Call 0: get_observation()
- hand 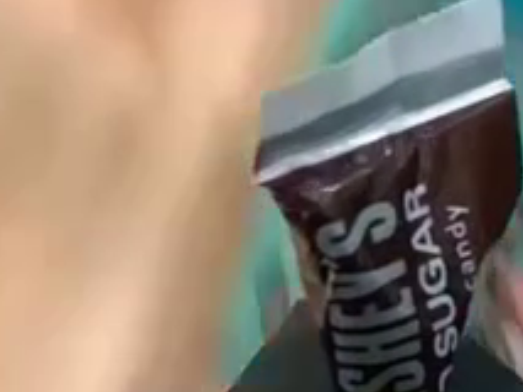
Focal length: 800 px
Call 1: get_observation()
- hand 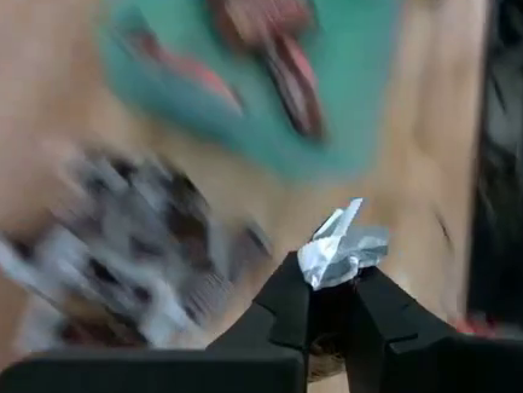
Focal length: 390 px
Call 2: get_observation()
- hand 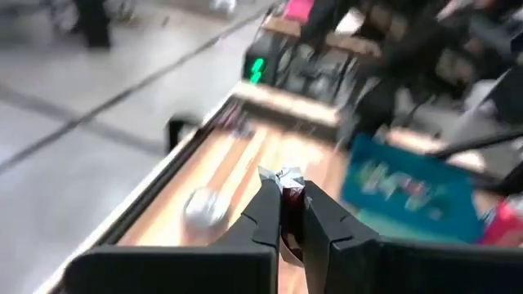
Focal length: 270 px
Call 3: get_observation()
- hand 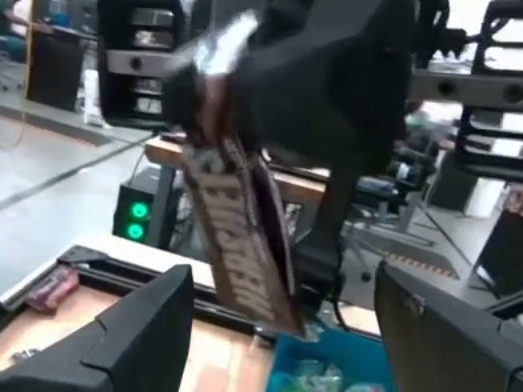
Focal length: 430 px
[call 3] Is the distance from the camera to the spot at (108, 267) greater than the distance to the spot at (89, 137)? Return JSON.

{"answer": false}

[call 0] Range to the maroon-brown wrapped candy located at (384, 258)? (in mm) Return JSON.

{"answer_mm": 75}

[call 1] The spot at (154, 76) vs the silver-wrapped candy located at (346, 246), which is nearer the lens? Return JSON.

{"answer": "silver-wrapped candy located at (346, 246)"}

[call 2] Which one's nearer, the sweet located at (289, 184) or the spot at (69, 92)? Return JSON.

{"answer": "sweet located at (289, 184)"}

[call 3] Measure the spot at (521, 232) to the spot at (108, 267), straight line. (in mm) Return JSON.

{"answer_mm": 3472}

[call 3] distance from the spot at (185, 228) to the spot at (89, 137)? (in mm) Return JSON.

{"answer_mm": 2742}

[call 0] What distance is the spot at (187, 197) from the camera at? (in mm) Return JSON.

{"answer_mm": 352}

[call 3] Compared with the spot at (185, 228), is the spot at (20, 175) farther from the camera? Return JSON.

{"answer": true}

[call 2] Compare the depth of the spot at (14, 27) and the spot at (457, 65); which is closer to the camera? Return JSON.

{"answer": "spot at (457, 65)"}

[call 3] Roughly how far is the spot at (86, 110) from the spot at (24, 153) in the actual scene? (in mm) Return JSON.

{"answer_mm": 1557}

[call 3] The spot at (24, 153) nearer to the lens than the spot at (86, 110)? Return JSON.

{"answer": true}

